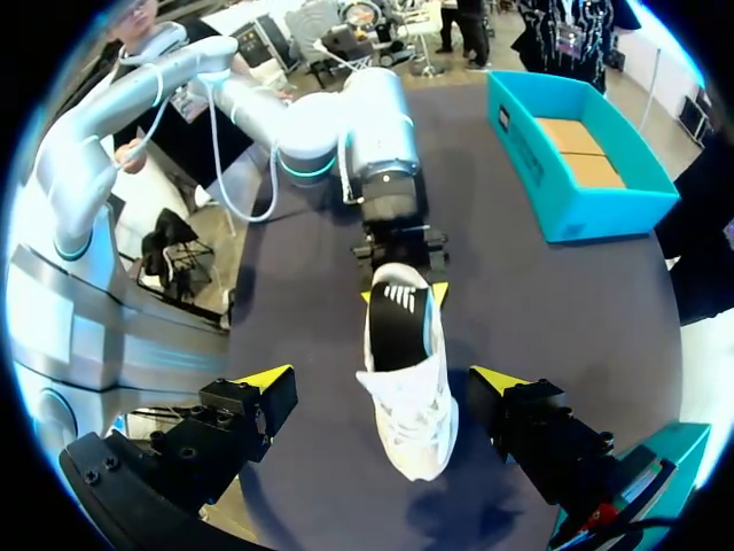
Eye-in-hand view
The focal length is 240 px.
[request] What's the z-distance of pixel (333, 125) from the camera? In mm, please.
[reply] The depth is 282 mm.
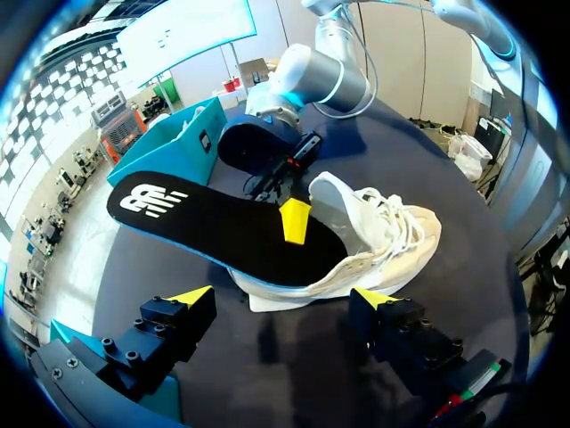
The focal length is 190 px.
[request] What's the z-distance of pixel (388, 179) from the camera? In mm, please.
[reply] The depth is 330 mm.
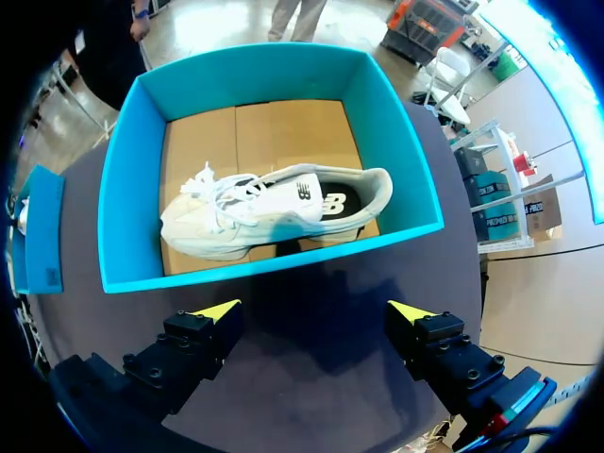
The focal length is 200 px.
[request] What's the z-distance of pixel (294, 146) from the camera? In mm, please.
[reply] The depth is 309 mm.
